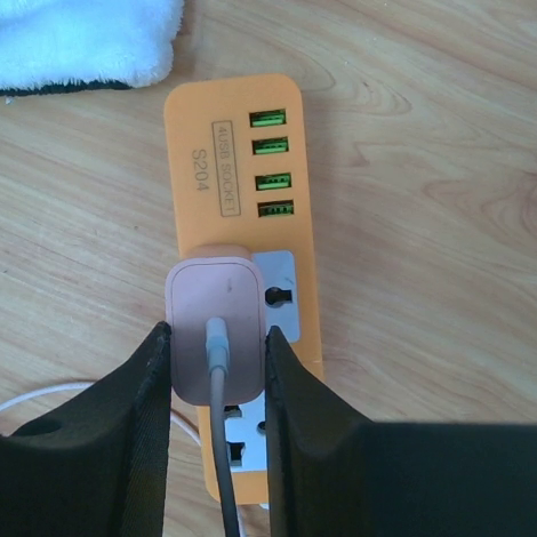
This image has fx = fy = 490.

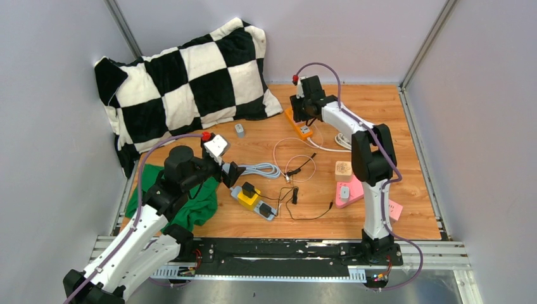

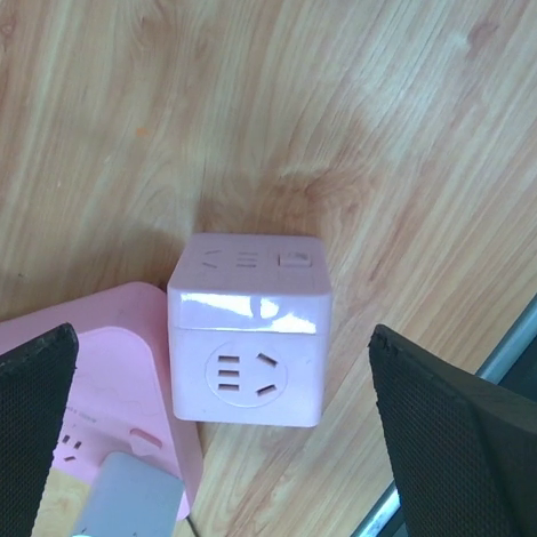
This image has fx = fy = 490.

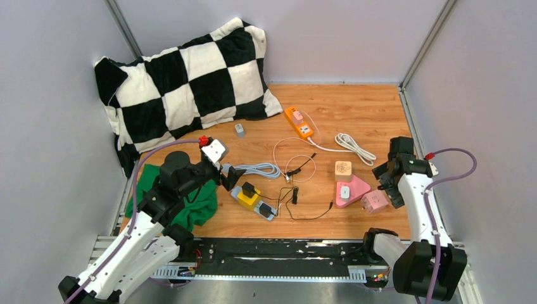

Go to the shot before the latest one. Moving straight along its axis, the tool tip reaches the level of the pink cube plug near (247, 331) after sixteen millimetres.
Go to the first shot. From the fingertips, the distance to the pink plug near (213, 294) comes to nineteen millimetres.
